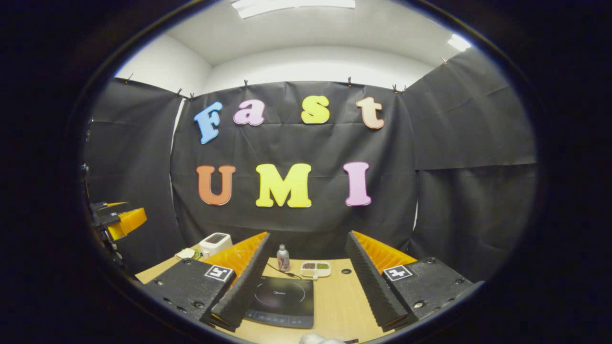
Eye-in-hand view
Input: Checking: how far is the spot at (x=332, y=230) from my camera right now?
Output: 85.9 centimeters, roughly.
Input: dist the spot at (x=327, y=219) to the spot at (x=201, y=206)?
Output: Just about 86.5 centimeters.
Input: Work out how far the spot at (x=274, y=187) is from the camera's viewpoint.
Output: I'd say 89.3 centimeters.
Input: the depth at the spot at (x=201, y=206)?
Output: Roughly 88.1 centimeters.
